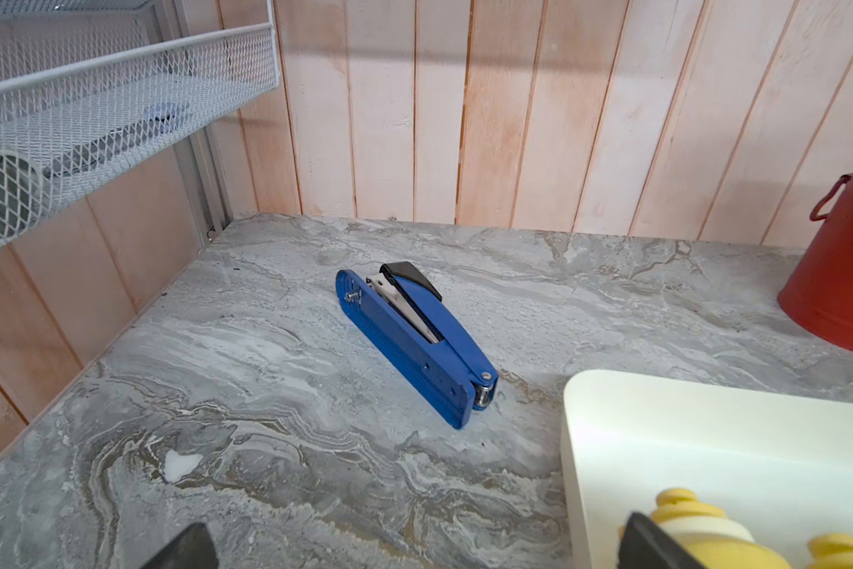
Gripper fingertips — closer to the blue stapler or the cream storage box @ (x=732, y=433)? Should be the blue stapler.
